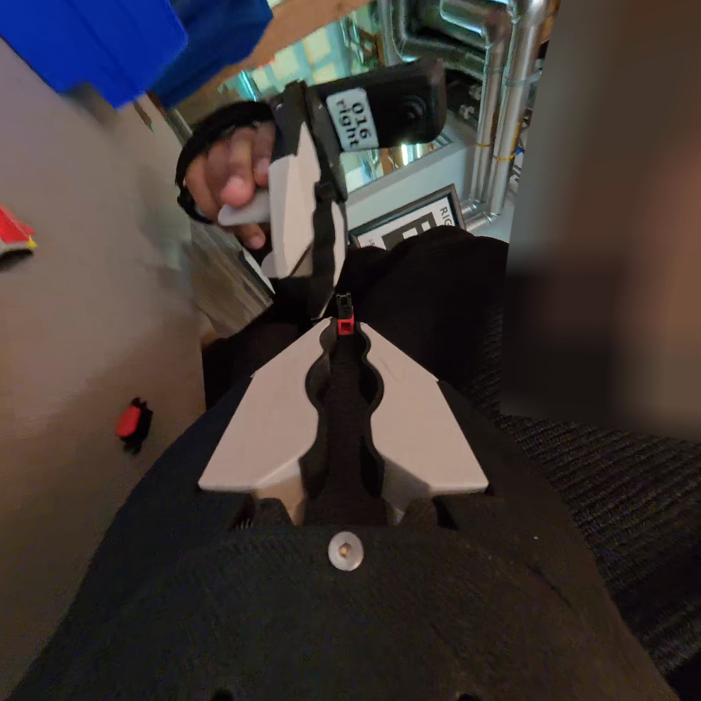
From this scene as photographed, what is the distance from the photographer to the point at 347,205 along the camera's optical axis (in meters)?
3.017

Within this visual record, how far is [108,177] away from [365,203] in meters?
3.137

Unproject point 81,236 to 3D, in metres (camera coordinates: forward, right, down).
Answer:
(0.171, -0.156, -0.066)

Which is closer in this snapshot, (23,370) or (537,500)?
(537,500)

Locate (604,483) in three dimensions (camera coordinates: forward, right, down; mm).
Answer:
(179, 155, 81)

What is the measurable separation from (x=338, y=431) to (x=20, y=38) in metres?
0.325

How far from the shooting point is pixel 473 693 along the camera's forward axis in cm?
3.7

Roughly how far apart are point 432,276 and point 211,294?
6.555ft

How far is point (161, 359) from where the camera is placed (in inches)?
7.39

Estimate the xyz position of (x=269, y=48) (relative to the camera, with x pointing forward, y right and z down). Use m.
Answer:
(1.969, -0.539, -2.023)

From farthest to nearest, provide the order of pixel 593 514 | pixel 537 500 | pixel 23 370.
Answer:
pixel 593 514 > pixel 23 370 > pixel 537 500

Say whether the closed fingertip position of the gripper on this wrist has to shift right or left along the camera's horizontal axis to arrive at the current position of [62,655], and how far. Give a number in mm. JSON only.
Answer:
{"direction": "left", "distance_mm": 41}

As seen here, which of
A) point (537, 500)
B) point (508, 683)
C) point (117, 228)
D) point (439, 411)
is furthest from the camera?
point (117, 228)

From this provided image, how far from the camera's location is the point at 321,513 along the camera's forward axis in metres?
0.190

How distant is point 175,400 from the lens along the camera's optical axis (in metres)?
0.184

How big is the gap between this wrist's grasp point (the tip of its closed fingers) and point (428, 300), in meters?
0.158

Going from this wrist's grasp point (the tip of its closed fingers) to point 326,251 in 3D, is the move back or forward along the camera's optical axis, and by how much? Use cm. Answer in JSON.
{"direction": "forward", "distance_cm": 3.6}

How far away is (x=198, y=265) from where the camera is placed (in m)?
2.003

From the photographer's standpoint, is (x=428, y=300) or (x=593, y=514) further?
(x=428, y=300)

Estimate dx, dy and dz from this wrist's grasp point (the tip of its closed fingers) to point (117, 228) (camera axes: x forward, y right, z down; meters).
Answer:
(0.053, -0.163, -0.071)

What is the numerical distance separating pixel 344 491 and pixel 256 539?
16.7 centimetres

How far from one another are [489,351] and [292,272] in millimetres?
173

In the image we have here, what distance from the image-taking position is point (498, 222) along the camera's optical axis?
3014 millimetres

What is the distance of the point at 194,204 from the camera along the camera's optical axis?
22.3 centimetres

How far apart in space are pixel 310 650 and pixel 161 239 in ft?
0.990

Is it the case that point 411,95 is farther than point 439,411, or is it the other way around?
point 411,95

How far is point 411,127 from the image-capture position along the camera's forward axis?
208mm
